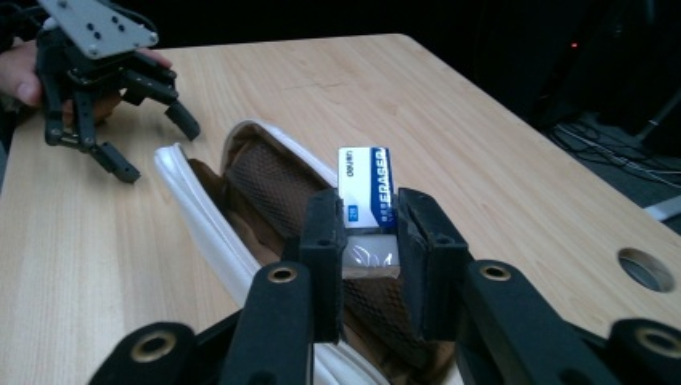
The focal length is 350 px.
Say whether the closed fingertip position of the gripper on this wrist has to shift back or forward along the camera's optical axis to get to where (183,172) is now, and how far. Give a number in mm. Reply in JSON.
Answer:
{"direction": "forward", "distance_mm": 83}

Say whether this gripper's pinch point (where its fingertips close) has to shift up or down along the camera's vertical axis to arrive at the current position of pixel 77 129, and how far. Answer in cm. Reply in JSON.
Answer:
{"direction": "up", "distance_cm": 6.1}

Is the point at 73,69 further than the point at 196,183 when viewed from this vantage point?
Yes

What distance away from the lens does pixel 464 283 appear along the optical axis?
0.223 ft

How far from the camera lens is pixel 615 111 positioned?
6.373 ft

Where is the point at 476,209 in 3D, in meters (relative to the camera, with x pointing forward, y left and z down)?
(0.360, -0.141, 0.018)

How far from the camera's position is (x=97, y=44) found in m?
0.280

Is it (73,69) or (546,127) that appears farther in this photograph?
(546,127)

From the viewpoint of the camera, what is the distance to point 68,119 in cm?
30.5

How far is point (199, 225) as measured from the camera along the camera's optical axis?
0.616 ft

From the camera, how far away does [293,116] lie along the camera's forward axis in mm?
437

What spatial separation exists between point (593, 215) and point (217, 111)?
17.55 inches

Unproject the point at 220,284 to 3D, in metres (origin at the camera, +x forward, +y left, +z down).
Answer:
(0.264, 0.090, 0.070)

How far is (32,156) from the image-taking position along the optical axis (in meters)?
0.333

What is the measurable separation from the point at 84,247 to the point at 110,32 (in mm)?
177

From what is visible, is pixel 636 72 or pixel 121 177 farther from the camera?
pixel 636 72

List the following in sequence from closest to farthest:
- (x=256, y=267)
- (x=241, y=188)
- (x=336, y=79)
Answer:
(x=256, y=267)
(x=241, y=188)
(x=336, y=79)

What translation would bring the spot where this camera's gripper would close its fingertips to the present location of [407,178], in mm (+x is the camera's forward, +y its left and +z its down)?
(267, -64, -21)

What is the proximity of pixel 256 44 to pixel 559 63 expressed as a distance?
1471 mm

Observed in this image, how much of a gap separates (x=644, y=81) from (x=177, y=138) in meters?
2.321

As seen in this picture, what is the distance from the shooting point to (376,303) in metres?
0.194

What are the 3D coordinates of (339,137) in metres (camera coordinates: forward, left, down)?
(0.417, 0.000, -0.066)

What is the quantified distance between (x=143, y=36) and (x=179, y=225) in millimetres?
174

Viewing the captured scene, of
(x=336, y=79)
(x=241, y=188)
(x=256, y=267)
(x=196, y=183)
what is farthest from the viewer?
(x=336, y=79)

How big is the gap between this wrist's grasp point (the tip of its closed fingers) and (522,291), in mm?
57

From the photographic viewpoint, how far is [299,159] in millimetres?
230

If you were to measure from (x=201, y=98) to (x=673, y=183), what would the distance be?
2.145m
